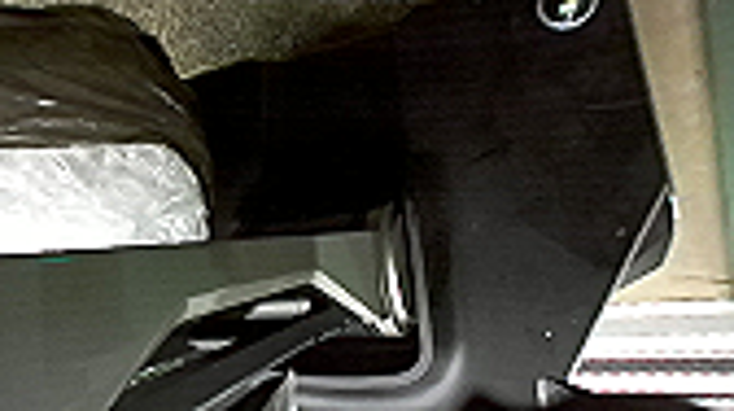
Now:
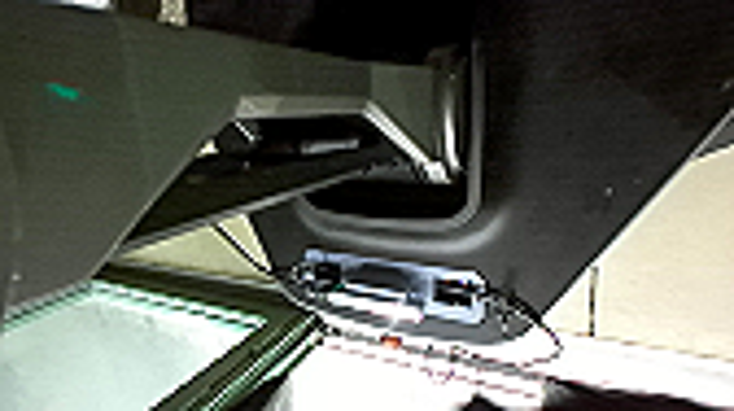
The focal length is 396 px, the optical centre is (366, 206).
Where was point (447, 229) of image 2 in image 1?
[406, 383]
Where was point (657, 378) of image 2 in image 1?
out of view
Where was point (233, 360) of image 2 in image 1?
out of view
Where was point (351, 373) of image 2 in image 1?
out of view
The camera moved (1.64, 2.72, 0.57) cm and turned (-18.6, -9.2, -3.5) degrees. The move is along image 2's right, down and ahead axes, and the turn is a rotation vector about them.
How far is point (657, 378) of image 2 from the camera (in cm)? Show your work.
In image 1: out of view, so can't triangulate
Depth by eye: about 66.3 cm
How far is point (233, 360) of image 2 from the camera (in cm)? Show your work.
In image 1: out of view, so can't triangulate
Depth by eye: about 86.5 cm
